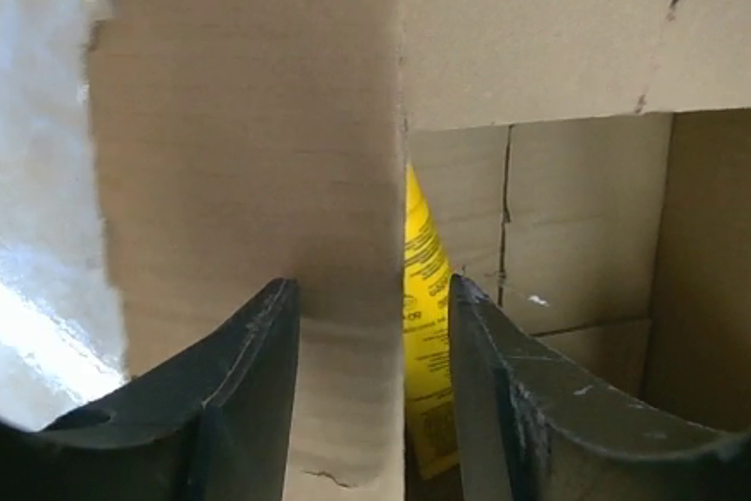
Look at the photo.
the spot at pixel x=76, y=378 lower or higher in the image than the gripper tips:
lower
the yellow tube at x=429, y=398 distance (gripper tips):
12.7 centimetres
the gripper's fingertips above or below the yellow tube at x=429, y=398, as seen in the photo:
above
